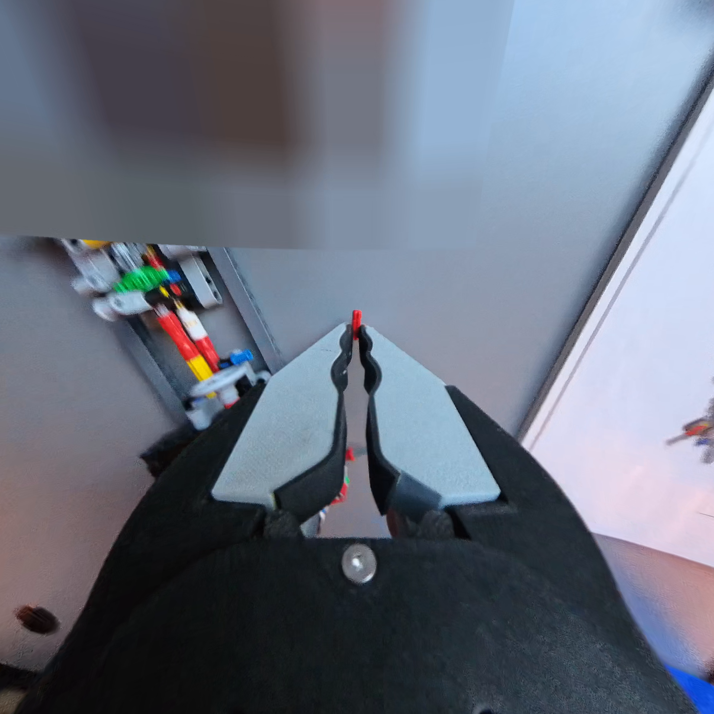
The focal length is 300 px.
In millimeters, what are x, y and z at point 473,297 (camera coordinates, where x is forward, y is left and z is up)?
(152, -59, 30)

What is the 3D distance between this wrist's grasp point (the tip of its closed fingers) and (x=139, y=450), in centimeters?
16.2

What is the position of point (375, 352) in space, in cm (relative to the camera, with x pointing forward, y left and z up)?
(11.2, -0.7, 0.2)

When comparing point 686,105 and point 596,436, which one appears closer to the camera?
point 686,105

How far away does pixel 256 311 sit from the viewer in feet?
0.496

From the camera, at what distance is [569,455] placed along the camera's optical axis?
173 mm

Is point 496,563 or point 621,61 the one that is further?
point 621,61

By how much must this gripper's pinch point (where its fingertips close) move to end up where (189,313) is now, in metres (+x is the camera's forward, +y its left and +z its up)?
(0.001, 0.085, 0.008)

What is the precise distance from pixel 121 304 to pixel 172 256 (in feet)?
0.112

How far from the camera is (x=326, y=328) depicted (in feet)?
0.528

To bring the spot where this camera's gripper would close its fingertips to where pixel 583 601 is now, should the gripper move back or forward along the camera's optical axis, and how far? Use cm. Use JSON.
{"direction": "back", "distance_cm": 10.4}

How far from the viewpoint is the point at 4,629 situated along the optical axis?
10.12 inches

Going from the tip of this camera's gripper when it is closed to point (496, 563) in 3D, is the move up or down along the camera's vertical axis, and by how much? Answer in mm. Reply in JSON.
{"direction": "down", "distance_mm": 48}

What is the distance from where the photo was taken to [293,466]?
0.230 feet

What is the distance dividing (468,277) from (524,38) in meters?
0.092

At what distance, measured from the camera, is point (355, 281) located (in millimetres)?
152

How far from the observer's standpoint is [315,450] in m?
0.074

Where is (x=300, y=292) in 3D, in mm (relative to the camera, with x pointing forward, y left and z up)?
(156, 29, 34)

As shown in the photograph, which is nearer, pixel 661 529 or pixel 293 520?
pixel 293 520

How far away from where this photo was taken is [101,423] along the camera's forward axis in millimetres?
187

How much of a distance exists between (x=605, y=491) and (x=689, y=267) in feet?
0.421

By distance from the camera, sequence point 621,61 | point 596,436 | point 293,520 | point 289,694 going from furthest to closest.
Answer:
point 596,436, point 621,61, point 293,520, point 289,694

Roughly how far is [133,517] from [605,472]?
0.225 meters

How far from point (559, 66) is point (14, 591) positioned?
0.485 meters

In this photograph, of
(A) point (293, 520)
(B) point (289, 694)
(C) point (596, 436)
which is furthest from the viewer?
(C) point (596, 436)

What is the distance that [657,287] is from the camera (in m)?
0.142

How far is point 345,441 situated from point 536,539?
132 mm
